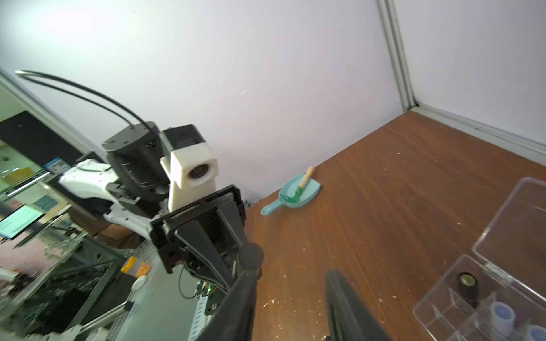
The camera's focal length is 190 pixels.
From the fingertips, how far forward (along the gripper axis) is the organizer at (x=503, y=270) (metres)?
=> 0.122
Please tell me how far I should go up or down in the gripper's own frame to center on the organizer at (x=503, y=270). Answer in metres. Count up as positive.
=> -0.153
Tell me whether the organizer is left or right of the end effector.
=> right
